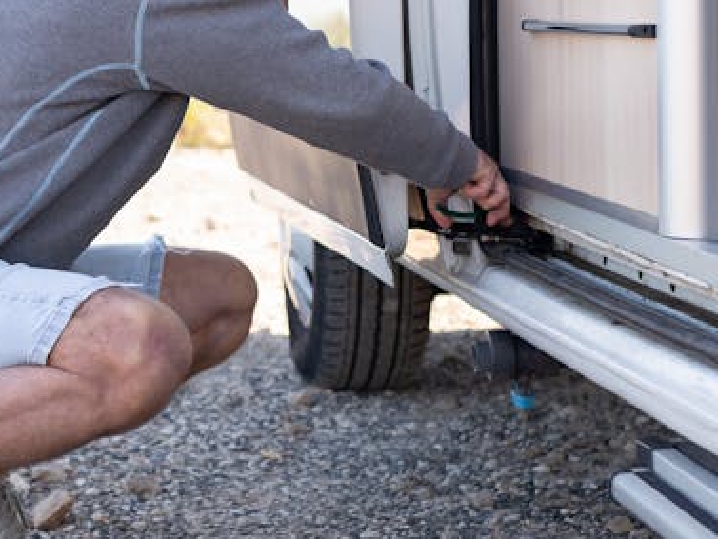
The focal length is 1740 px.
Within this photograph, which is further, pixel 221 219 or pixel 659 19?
pixel 221 219

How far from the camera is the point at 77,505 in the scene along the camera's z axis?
3698 mm

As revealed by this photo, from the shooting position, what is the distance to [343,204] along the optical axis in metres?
3.54

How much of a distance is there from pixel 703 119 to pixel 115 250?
1.47 m

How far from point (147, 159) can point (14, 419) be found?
528mm

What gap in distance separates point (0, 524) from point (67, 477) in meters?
0.77

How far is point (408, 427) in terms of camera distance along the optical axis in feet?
14.1

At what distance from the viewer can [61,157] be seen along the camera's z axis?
115 inches

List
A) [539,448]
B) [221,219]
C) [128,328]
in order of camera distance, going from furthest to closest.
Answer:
[221,219] > [539,448] > [128,328]

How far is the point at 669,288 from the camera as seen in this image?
277 centimetres

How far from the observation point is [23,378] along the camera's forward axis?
2780mm

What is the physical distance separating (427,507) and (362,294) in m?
0.87

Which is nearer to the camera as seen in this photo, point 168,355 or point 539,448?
point 168,355

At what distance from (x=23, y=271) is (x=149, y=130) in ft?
1.15

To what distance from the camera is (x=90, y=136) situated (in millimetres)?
2911

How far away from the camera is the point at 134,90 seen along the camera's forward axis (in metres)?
2.91

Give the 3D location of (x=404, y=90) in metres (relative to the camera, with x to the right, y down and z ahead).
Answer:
(0.08, -0.30, 2.91)

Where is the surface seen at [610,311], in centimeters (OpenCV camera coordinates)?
(40, 7, 279)

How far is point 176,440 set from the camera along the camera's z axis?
423cm

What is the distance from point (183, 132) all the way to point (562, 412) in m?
5.19

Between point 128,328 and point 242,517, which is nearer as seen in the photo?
point 128,328

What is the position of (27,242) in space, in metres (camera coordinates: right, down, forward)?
(-0.58, -0.05, 3.00)

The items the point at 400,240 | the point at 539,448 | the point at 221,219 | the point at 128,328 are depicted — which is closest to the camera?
the point at 128,328
